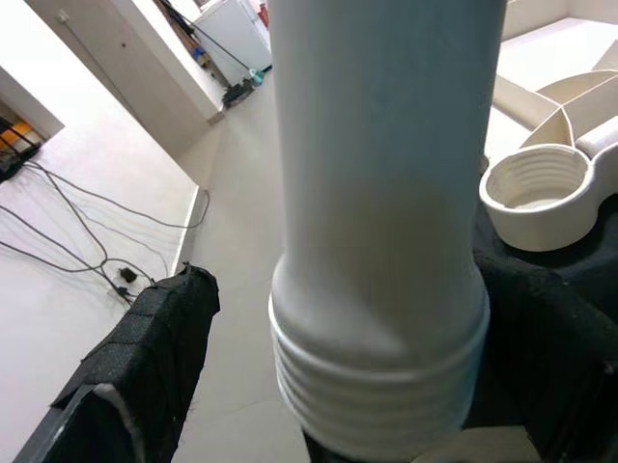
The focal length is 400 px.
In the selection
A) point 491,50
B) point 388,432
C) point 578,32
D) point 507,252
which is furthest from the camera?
point 578,32

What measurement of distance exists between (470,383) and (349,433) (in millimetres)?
28

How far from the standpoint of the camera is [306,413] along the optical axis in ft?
0.28

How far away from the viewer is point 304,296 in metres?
0.07

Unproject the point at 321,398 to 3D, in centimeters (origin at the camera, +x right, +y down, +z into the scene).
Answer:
(0.2, 3.4, 8.0)

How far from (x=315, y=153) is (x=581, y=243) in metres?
0.22

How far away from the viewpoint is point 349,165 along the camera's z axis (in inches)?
2.44

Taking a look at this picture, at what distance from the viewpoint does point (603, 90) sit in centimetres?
24.1

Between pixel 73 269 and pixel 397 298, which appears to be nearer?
pixel 397 298

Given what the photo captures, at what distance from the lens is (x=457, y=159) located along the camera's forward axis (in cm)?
6.2

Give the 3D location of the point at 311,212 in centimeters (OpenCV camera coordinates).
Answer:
(0.0, -0.3, 6.8)

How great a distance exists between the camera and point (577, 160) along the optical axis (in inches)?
8.25

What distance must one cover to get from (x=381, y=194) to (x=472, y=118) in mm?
18

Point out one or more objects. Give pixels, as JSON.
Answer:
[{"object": "threaded socket", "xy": [536, 192]}]

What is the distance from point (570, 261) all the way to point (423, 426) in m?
0.18

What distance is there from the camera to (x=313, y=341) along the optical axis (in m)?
0.07

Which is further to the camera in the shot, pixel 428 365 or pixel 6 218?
pixel 6 218

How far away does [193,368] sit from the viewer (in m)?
0.08
